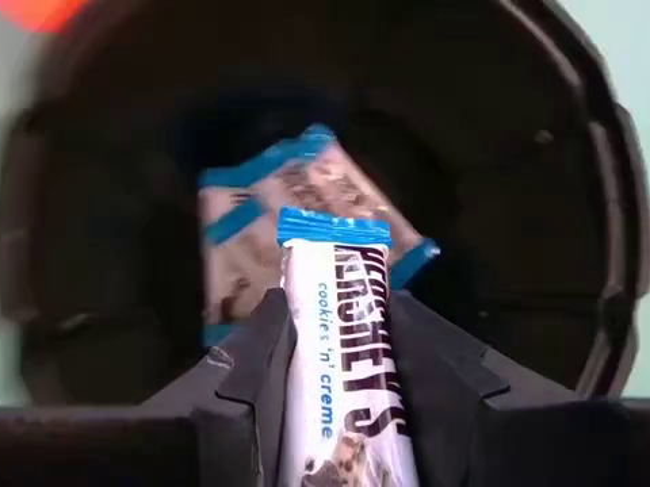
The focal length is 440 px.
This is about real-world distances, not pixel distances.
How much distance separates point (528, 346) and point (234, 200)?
14.6 cm

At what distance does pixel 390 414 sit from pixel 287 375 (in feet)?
0.07

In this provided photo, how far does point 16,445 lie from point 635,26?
0.37 m

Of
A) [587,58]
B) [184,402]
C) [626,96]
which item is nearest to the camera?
[184,402]

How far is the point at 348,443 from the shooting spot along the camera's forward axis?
0.08 meters

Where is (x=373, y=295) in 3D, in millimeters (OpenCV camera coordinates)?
(11, 12, 99)

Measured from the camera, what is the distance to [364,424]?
82 mm

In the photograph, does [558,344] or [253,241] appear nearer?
[558,344]

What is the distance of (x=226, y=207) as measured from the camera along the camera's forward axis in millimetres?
222

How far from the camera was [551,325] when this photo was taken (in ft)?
0.52

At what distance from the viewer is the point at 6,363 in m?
0.23

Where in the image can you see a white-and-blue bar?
(337, 337)

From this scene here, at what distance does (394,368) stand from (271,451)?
30 millimetres

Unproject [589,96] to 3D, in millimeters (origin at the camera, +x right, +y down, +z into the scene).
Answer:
(85, -48, 145)

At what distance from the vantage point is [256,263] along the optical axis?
21.8 centimetres

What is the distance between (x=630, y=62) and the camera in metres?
0.28

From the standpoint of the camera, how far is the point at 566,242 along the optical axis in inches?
6.16
